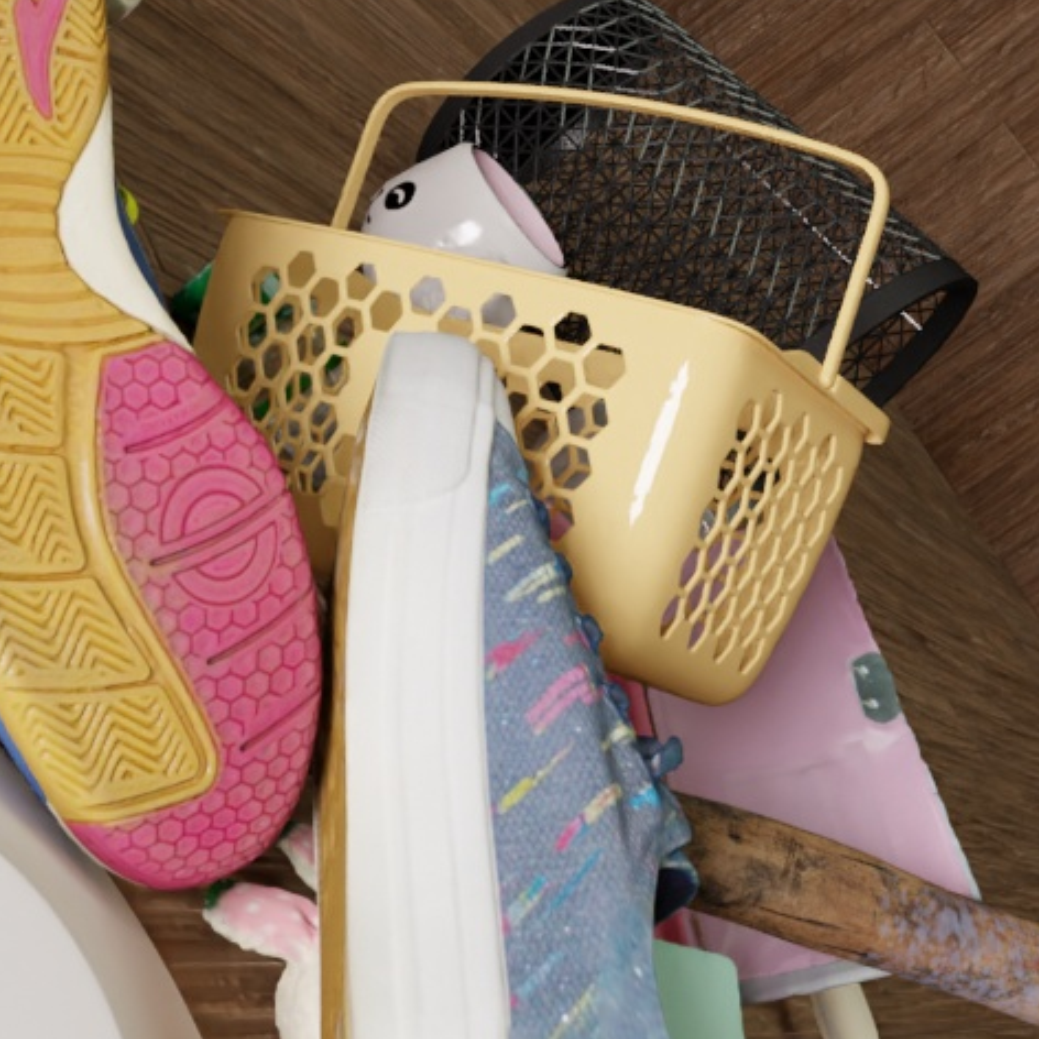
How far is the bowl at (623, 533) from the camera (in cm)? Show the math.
Edge pixels: (681, 366), (705, 701)
Actual size ≈ 14.2 cm
Size in the image = √((705 − 681)² + (701 − 366)²) = 336 px
Focal length ≈ 2020 px
Depth = focal length × actual size ÷ size in the image = 2020 × 14.2 ÷ 336 = 85.4 cm
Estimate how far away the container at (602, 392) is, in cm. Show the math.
Edge pixels: (195, 335), (853, 335)
Actual size ≈ 19.5 cm
Size in the image = 853 − 195 = 658 px
Depth = focal length × actual size ÷ size in the image = 2020 × 19.5 ÷ 658 = 59.9 cm
